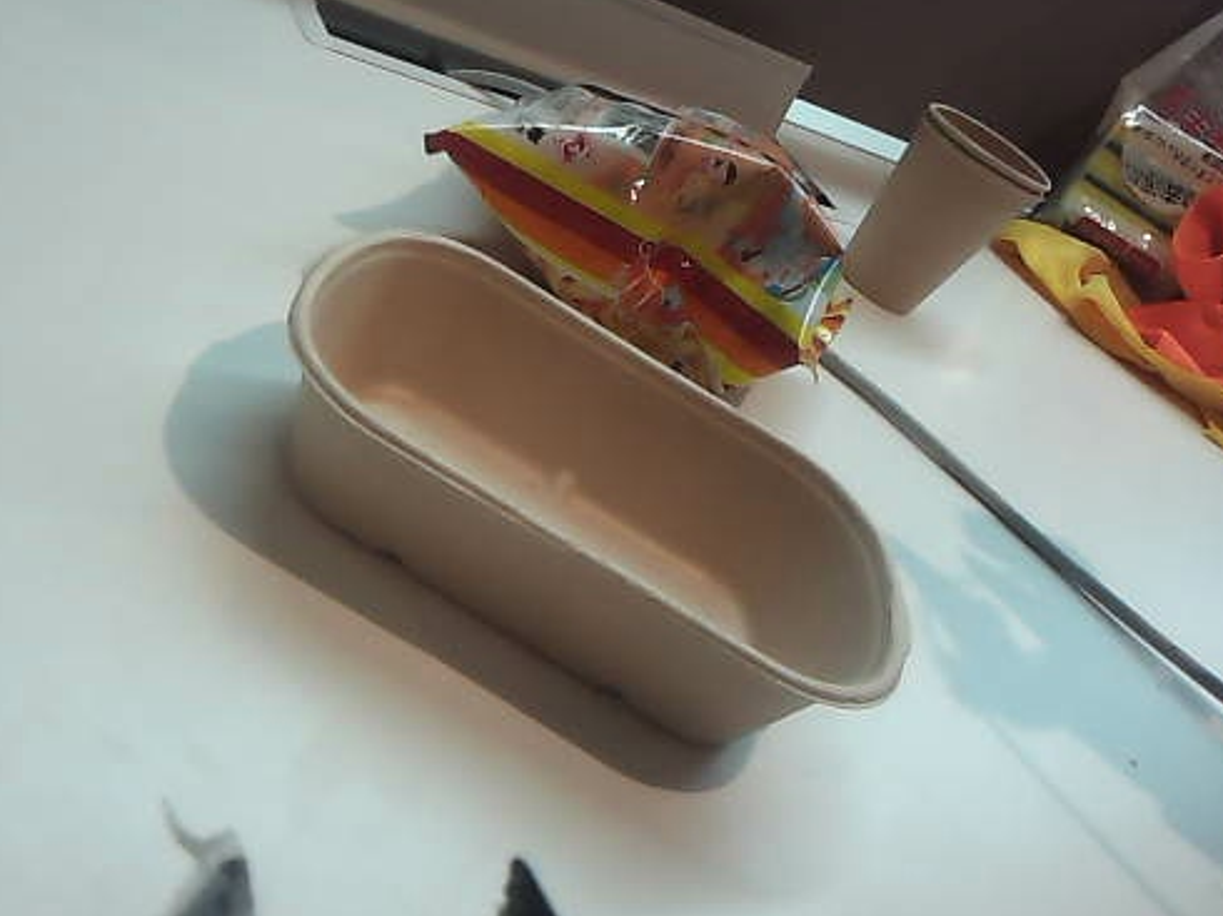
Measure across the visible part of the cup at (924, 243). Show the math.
True size ≈ 11.5 cm
Edge pixels: (884, 305), (997, 135)
Size in pixels = sqrt((997 - 884)^2 + (305 - 135)^2) = 204 px
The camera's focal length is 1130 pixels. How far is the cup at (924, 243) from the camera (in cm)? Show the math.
Distance = focal length * true size / size in pixels = 1130 * 11.5 / 204 = 63.7 cm
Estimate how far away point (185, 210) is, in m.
0.391
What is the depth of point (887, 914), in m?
0.301
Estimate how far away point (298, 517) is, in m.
0.306
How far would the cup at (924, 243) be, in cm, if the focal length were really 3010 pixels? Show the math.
Distance = focal length * true size / size in pixels = 3010 * 11.5 / 204 = 169.7 cm
